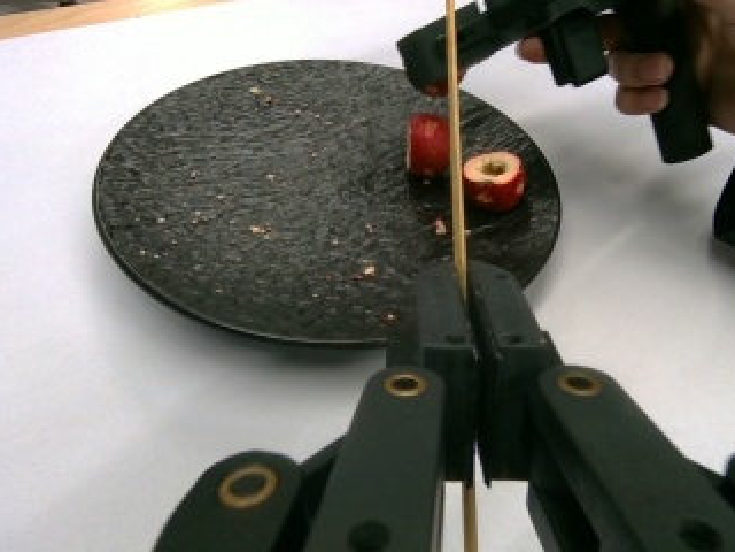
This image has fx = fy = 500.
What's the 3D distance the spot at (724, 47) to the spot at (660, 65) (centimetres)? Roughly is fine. 3 cm
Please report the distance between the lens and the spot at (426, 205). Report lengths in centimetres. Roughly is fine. 24 cm
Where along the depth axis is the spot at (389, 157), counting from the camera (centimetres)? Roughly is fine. 26 cm
